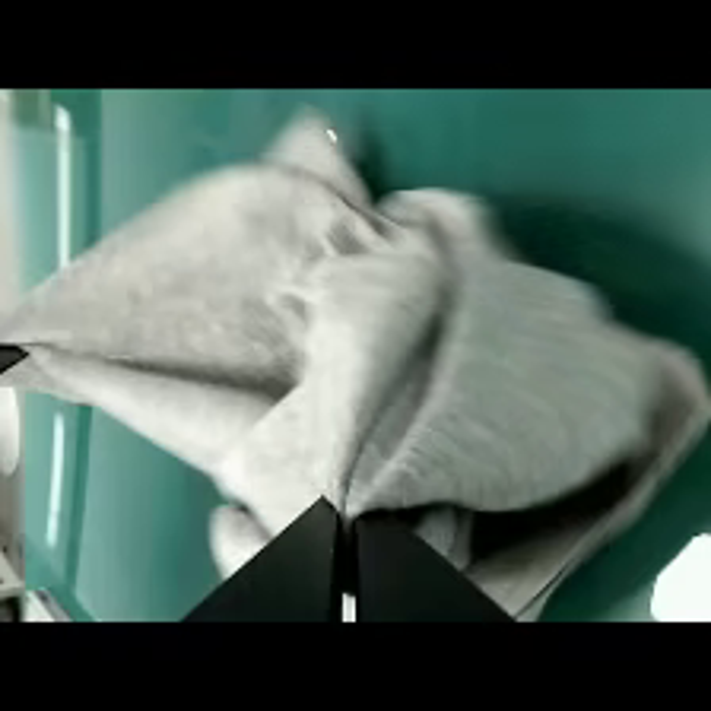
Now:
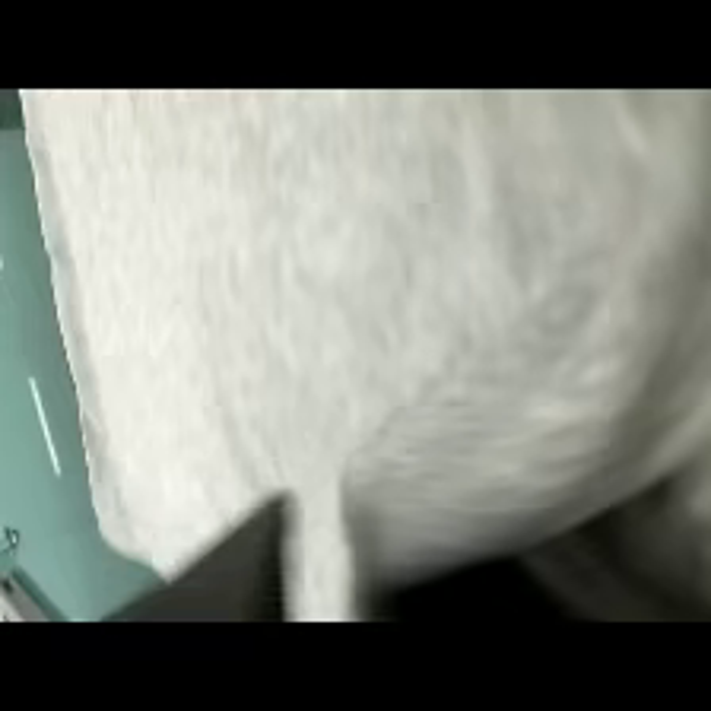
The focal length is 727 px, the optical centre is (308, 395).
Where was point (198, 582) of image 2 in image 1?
on the gripper
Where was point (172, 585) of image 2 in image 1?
on the gripper
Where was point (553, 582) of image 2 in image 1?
on the gripper
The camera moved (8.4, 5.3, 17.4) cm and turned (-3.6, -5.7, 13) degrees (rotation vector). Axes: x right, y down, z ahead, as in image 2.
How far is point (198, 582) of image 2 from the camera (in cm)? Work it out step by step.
Same point in image 1: it moves with the camera, so can't triangulate
Depth by eye ≈ 11.8 cm
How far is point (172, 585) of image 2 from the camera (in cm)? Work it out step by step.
Same point in image 1: it moves with the camera, so can't triangulate
Depth by eye ≈ 11.8 cm
